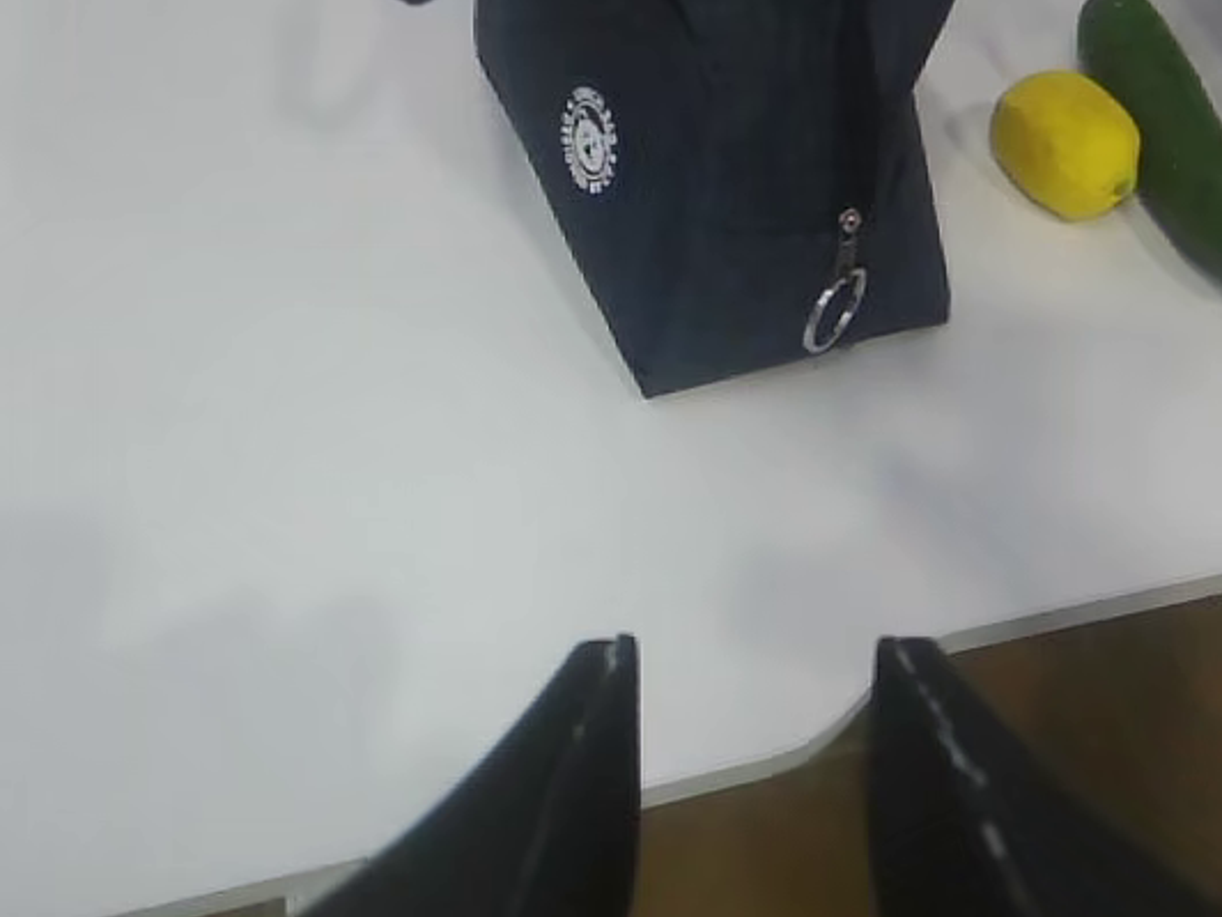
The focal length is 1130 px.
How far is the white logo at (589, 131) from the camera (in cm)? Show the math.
Actual size ≈ 3.3 cm
Edge pixels: (589, 88), (589, 191)
Size in the image = 191 - 88 = 103 px
Distance = focal length · actual size / size in the image = 1130 · 3.3 / 103 = 36.2 cm
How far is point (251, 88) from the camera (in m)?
0.46
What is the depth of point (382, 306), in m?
0.40
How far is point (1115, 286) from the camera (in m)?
0.42
